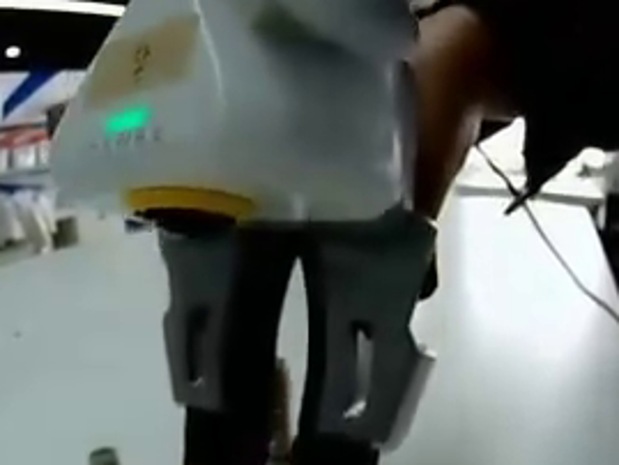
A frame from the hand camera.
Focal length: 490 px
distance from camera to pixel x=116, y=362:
387 mm
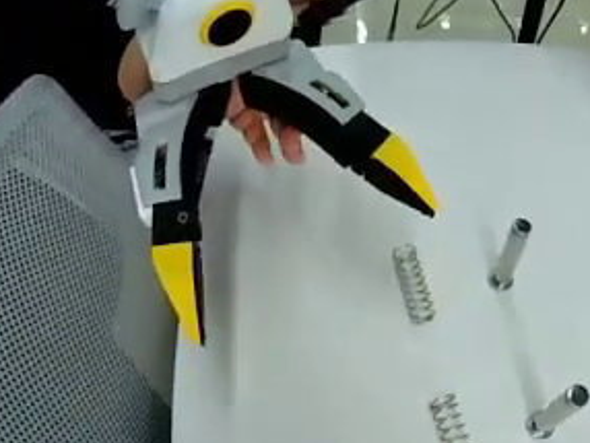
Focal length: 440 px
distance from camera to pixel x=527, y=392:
207 mm
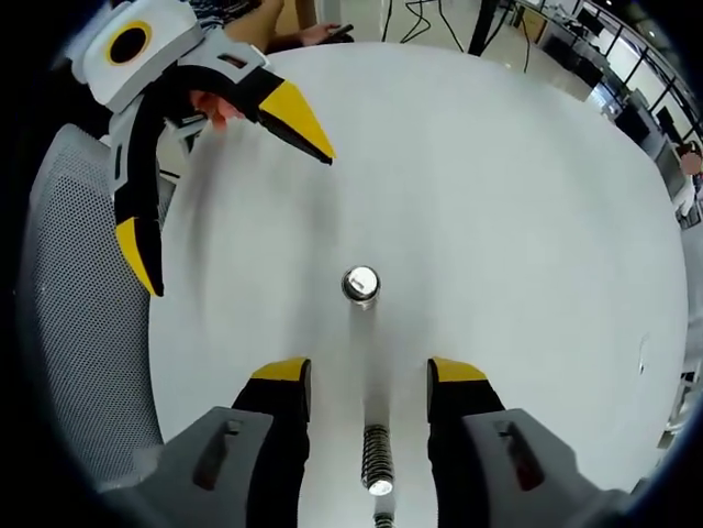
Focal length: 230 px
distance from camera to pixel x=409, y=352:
133 mm
